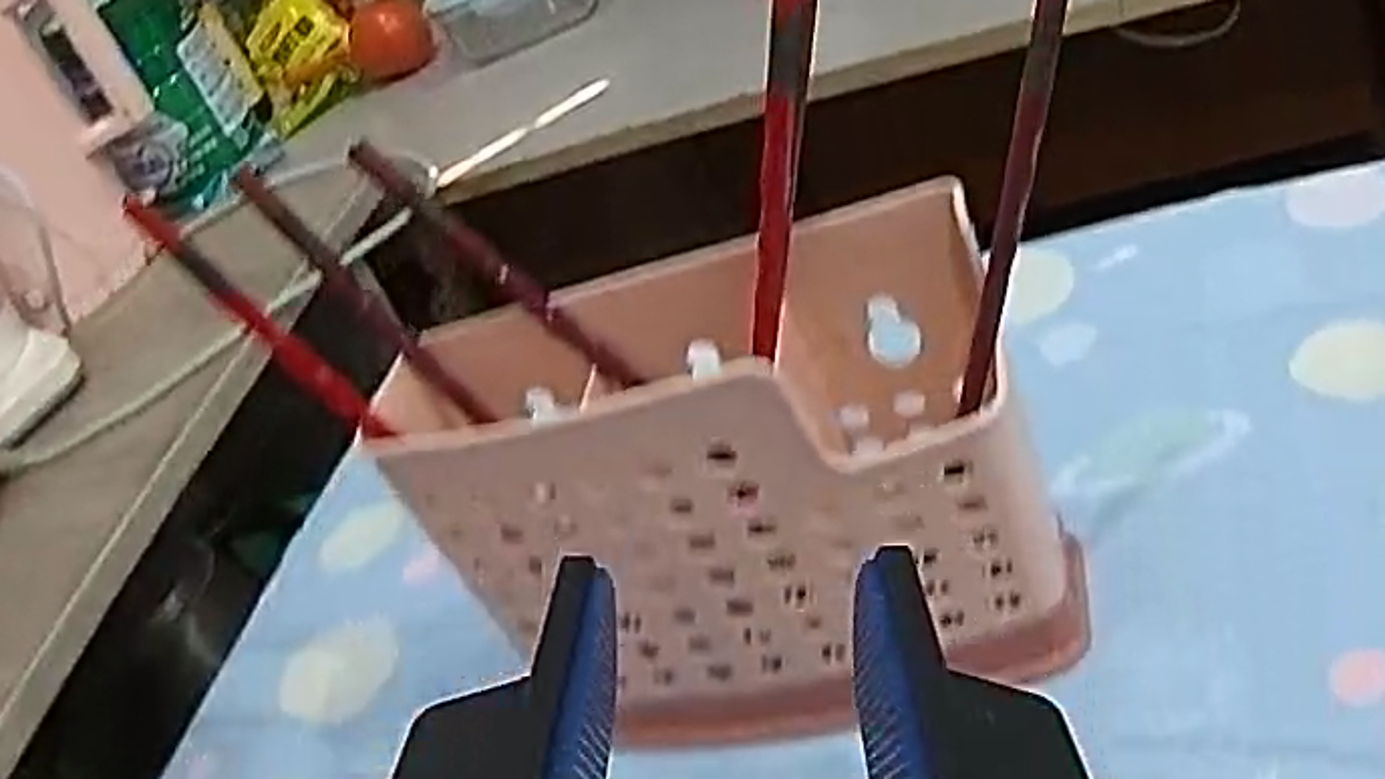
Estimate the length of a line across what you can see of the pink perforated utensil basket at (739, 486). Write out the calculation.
Physical span ≈ 15.8 cm
Edge pixels: (655, 265), (792, 733)
Span in pixels = √((792 - 655)² + (733 - 265)²) = 488 px
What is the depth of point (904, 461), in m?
0.327
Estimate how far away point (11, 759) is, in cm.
44.6
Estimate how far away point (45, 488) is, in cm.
61.5
